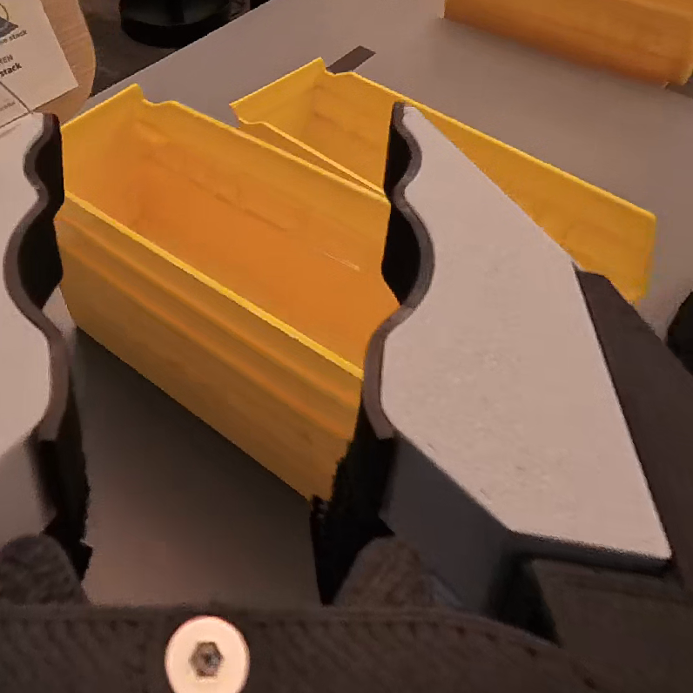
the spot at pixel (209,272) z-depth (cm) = 49.0
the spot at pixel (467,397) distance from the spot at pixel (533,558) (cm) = 1.7
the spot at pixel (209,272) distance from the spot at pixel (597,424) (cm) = 43.3
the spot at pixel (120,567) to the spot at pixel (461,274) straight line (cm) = 35.9
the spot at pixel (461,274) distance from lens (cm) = 9.4
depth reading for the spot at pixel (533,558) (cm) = 7.1
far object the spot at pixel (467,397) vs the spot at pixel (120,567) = spot at pixel (120,567)
